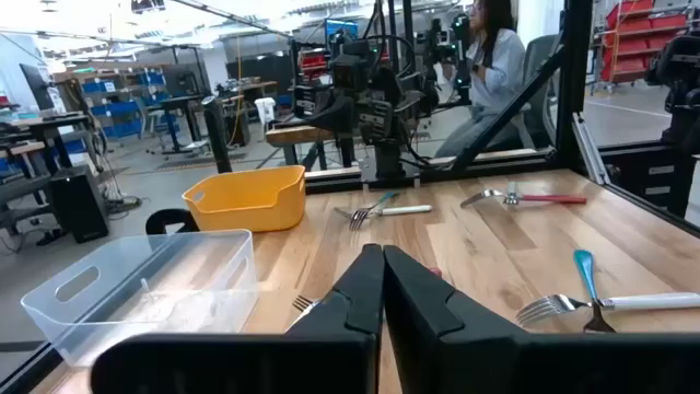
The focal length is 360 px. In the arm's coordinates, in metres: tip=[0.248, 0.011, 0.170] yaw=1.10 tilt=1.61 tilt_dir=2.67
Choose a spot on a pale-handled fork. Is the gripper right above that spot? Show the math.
Pale-handled fork: at (555, 305)
Spot straight below the gripper: below the image
Gap right in the image ≈ 0.158 m
Gap up in the image ≈ 0.185 m
Image right, in the arm's axes = (cos(yaw), sin(yaw)) = (cos(1.10), sin(1.10)) = (0.454, 0.891)
Image up, in the arm's axes = (-sin(yaw), cos(yaw)) = (-0.891, 0.454)
Move = gap right × image right + gap up × image up = 0.158 × (0.454, 0.891) + 0.185 × (-0.891, 0.454) = (-0.093, 0.225) m
Goal = tip + move = (0.248, 0.011) + (-0.093, 0.225) = (0.155, 0.236) m
Length of the move = √((-0.093)² + 0.225²) = 0.243 m
Lined up (within 0.02 m)? 0.243 ≥ 0.02, so no
